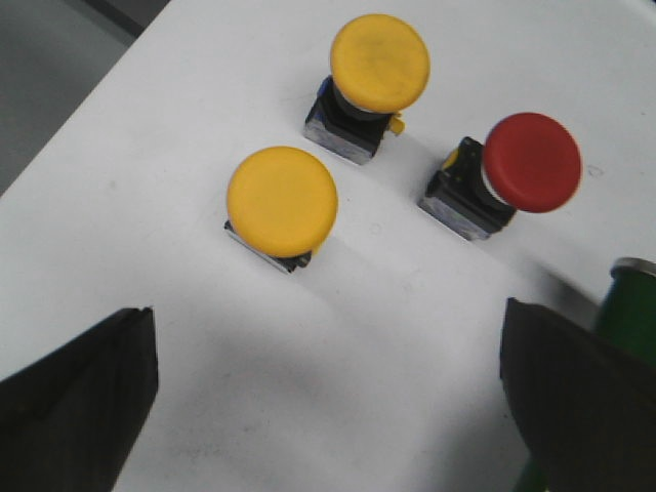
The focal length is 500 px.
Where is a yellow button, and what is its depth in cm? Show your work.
Pixel: (281, 190)
Opposite edges: (282, 147), (282, 256)
Apparent size = 256 - 147 = 109 px
Actual size ~ 3.8 cm
Depth = focal length * actual size / apparent size = 500 * 3.8 / 109 = 17.4 cm
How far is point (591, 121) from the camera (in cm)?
28.0
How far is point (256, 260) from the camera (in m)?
0.239
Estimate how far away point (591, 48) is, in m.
0.288
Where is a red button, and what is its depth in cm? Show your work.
Pixel: (531, 158)
Opposite edges: (496, 126), (568, 198)
Apparent size = sqrt((568 - 496)**2 + (198 - 126)**2) = 102 px
Actual size ~ 3.8 cm
Depth = focal length * actual size / apparent size = 500 * 3.8 / 102 = 18.6 cm
